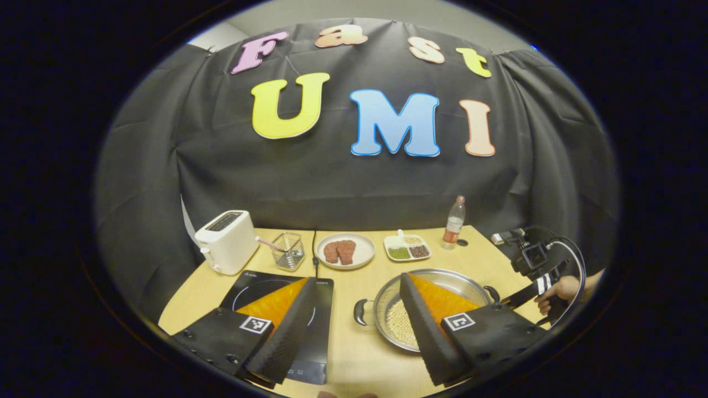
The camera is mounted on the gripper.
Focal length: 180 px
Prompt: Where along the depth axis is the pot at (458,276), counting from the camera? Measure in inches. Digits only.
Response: 14

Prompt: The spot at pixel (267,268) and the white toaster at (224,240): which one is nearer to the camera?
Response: white toaster at (224,240)

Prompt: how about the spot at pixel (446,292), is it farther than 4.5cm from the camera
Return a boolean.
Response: true

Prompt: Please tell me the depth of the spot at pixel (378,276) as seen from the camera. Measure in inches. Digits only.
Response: 20

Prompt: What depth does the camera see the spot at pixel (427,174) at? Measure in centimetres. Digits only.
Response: 70

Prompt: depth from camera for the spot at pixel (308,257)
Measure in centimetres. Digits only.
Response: 60

